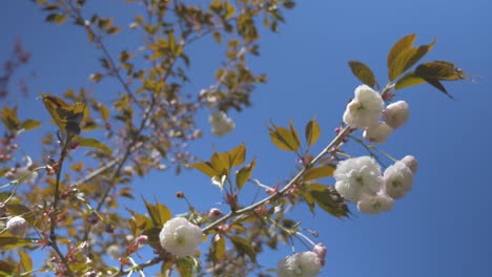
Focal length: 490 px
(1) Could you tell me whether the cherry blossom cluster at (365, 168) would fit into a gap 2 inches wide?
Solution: No.
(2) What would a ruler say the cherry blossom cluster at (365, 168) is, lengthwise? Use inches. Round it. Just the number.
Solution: 5
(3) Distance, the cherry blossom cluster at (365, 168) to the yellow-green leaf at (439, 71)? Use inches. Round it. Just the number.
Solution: 5
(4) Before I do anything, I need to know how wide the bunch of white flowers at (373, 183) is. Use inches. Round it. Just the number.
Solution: 3
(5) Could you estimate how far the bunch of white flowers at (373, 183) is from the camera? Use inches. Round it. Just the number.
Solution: 22
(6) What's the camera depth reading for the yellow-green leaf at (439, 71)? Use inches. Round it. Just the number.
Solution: 20
